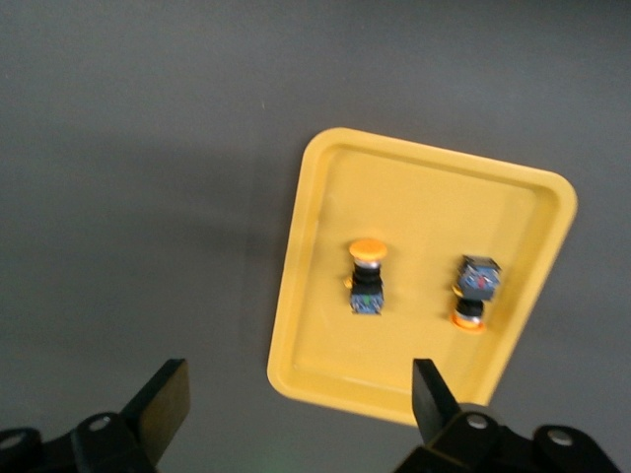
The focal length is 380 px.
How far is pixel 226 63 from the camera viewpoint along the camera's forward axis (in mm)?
378

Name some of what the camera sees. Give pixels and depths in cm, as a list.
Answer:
- dark grey table (148, 128): 40.8 cm

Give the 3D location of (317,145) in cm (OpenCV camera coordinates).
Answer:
(0.0, -8.9, 36.7)

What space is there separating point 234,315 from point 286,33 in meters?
0.325

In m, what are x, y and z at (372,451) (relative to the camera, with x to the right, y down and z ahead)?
(0.076, 0.302, 0.534)

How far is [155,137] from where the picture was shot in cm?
41.1

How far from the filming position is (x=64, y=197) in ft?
1.466

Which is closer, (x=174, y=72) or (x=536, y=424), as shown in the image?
(x=174, y=72)

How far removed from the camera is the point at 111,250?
0.466m

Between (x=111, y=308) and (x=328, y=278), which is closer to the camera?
(x=328, y=278)

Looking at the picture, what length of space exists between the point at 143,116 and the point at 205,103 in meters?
0.071

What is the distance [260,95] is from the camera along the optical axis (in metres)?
0.384

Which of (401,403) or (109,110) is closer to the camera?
(109,110)

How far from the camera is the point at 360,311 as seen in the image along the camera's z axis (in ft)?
1.392

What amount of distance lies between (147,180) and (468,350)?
426mm

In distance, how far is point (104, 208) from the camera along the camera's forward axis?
44.7cm

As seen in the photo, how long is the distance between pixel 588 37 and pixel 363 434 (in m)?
0.519

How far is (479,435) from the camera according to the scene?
98 millimetres
